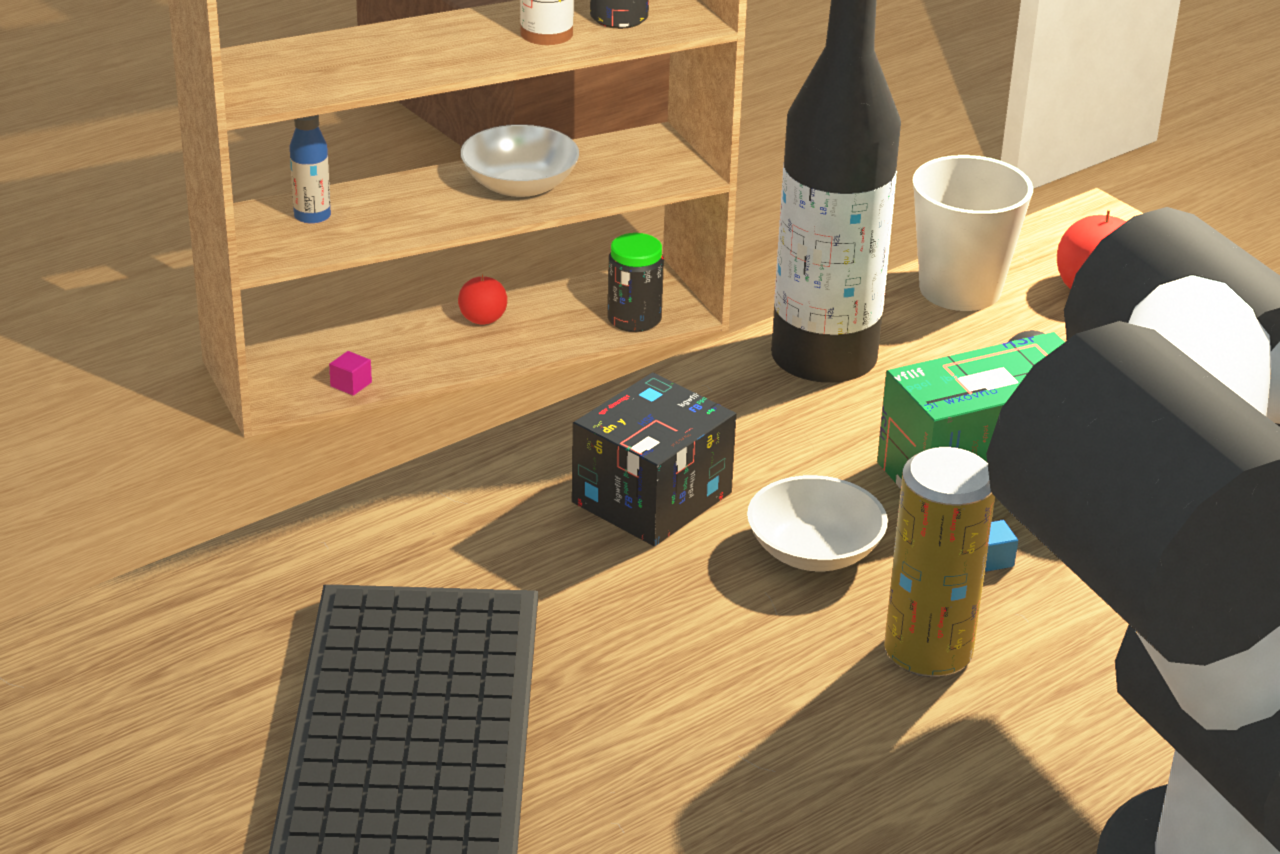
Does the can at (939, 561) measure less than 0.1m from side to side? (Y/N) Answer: Y
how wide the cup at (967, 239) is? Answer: about 0.07m
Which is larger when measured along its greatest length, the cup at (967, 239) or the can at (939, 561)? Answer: the can
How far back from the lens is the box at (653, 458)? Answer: about 1.45m
